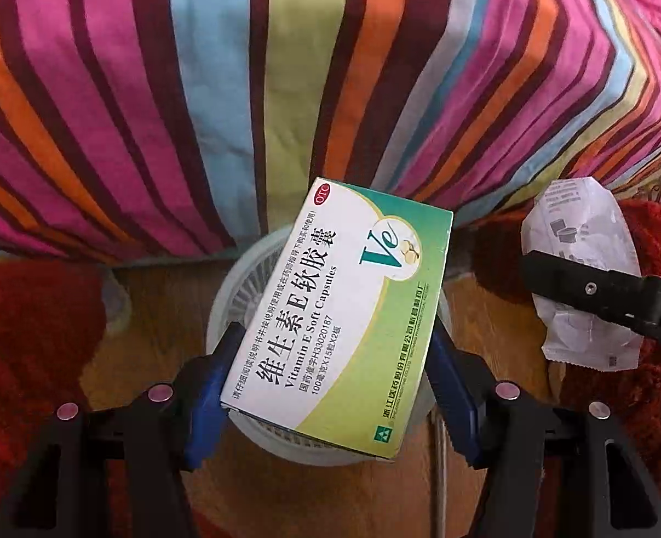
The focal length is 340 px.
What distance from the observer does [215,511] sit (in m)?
0.456

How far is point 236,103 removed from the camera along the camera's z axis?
0.461 ft

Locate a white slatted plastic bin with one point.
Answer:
(246,285)

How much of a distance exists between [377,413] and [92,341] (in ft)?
0.898

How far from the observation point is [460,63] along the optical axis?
0.137 m

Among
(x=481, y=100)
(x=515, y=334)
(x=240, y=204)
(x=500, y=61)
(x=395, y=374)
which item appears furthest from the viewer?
(x=515, y=334)

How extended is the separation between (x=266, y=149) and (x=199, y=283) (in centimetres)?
36.8

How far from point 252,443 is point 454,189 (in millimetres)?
478

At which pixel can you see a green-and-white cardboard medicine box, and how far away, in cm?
(339, 312), 9.3 cm

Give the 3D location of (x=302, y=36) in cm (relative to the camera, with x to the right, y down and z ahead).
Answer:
(-1.2, -9.3, 11.2)

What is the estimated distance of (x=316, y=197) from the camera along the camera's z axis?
0.110 meters

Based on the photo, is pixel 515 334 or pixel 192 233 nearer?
pixel 192 233

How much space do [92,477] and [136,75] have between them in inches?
5.54

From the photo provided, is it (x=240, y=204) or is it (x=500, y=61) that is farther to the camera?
(x=240, y=204)

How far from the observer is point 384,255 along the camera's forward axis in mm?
100

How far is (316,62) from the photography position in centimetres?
12.8

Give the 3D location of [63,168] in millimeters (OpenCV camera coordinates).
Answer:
(-149, -53, 137)

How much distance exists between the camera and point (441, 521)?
0.537 meters

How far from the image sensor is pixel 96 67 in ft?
0.304
